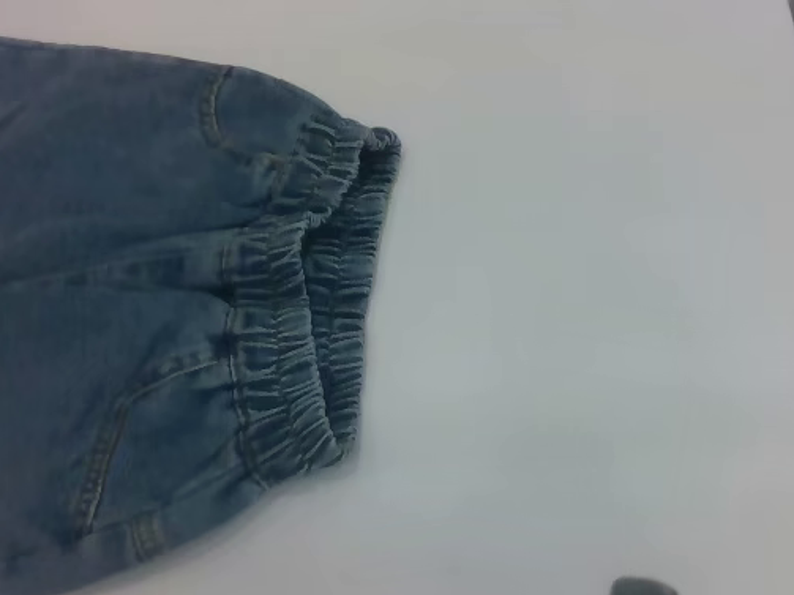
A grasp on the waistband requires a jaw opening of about 72 mm.
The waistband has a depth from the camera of 501 mm.
